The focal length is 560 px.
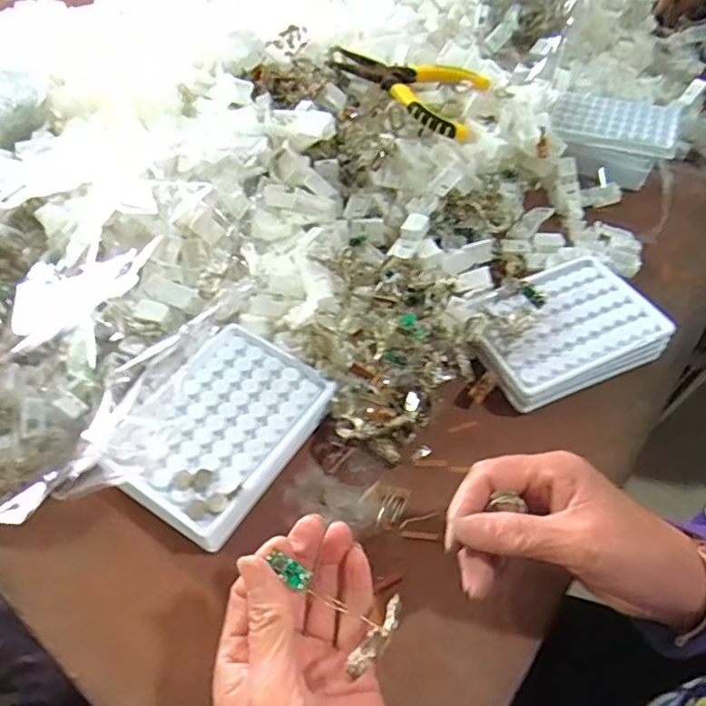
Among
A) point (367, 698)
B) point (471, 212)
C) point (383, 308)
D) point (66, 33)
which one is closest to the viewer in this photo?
point (367, 698)

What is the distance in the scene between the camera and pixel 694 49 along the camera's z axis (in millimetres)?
782

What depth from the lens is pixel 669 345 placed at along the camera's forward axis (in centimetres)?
41.3

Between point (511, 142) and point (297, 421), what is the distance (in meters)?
0.359

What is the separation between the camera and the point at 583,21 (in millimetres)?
718

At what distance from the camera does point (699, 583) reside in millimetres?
255

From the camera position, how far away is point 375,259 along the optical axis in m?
0.463

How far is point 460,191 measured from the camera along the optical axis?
1.701ft

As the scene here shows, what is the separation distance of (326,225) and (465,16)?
46.1 centimetres

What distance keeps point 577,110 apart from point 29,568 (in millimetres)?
646

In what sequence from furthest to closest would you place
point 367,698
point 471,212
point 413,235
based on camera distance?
point 471,212 → point 413,235 → point 367,698

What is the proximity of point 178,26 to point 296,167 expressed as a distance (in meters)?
0.475

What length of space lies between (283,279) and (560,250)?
254mm

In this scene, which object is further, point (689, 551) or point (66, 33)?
point (66, 33)

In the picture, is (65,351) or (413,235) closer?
(65,351)

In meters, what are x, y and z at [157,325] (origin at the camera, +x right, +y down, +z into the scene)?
(-0.143, -0.020, 0.409)

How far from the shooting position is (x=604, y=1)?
855 mm

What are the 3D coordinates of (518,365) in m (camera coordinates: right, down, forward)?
(0.118, 0.009, 0.399)

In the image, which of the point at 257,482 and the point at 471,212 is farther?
the point at 471,212

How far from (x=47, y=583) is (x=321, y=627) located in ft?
0.559

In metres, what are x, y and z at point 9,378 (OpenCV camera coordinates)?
(-0.224, 0.017, 0.366)

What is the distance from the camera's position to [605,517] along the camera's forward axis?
262 millimetres

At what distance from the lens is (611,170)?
57.7cm
